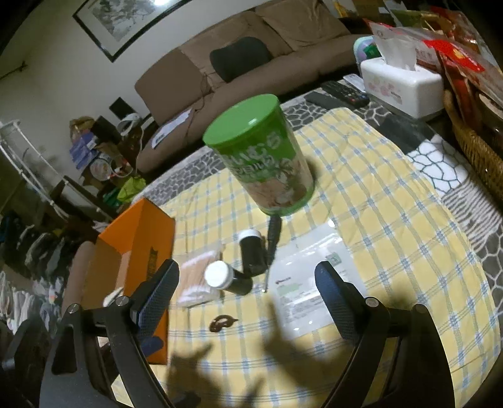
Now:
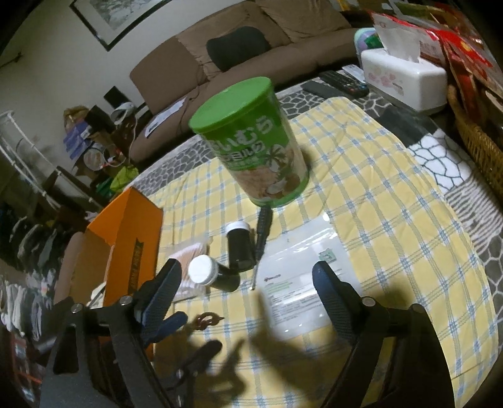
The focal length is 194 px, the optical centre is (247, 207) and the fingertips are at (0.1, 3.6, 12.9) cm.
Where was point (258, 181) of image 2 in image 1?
[268, 192]
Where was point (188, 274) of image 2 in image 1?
[204, 279]
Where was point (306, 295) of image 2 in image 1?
[314, 295]
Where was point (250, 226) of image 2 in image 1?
[260, 233]
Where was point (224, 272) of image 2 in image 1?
[239, 276]
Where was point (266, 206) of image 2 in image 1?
[275, 215]
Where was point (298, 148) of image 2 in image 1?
[303, 159]
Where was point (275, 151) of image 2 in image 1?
[283, 164]
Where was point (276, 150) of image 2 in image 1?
[284, 163]
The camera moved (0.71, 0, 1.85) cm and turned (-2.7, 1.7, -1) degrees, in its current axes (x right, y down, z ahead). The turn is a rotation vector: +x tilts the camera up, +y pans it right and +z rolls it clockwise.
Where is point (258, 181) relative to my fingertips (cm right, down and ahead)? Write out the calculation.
Same point in image 1: (268, 192)
Lens distortion: small
Corrected for the turn = (268, 192) rotated by (2.7, -1.7, 1) degrees = (263, 183)
Disparity in x = 263 - 258 = 5 px, too small to triangulate
Depth by eye ~ 22.1 cm
Right of the camera ~ 1.4 cm
Down from the camera ~ -3.1 cm
From the fingertips = (right, down, depth) - fingertips = (1.4, -3.1, 22.1) - (0.1, 3.6, 12.9) = (1.3, -6.7, 9.2) cm
Would closing now pinch that exact spot? no
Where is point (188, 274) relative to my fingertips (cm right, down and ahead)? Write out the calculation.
Same point in image 1: (204, 279)
Lens distortion: small
Corrected for the turn = (204, 279) rotated by (2.7, -1.7, 1) degrees = (198, 268)
Disparity in x = 198 - 188 = 10 px
Pixels from centre = 198 - 247 = -49 px
Depth = (focal length * move right - pixels from centre * move ahead) / disparity = (194 * 0.71 - (-49) * 1.85) / 10 = (137.74 - (-90.65)) / 10 = 228.39 / 10 = 22.8 cm
Right of the camera ~ -7.5 cm
Down from the camera ~ 8.5 cm
From the fingertips = (right, down, depth) - fingertips = (-7.5, 8.5, 22.8) - (0.1, 3.6, 12.9) = (-7.6, 4.9, 9.9) cm
Would closing now pinch that exact spot? no
